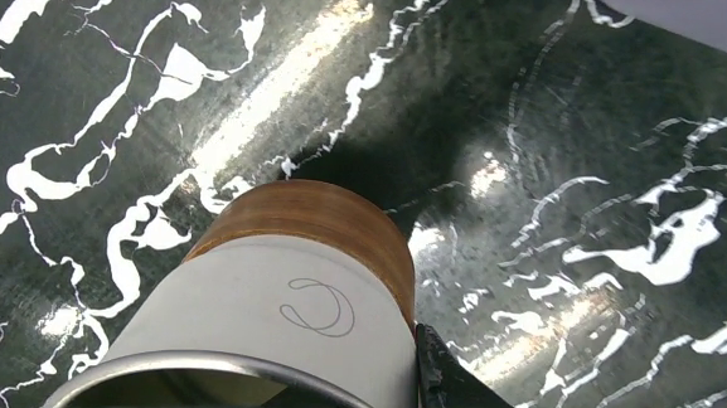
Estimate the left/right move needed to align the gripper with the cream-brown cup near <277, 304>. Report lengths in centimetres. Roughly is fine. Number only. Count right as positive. -2
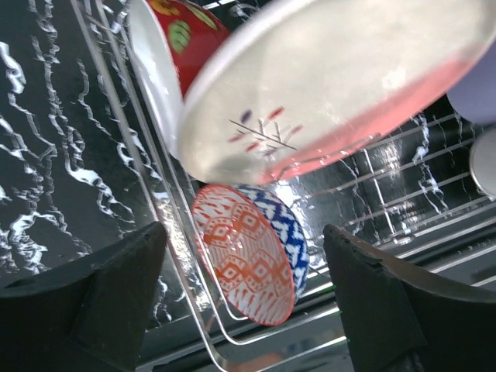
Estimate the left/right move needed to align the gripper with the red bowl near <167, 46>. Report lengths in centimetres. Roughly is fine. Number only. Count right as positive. -5
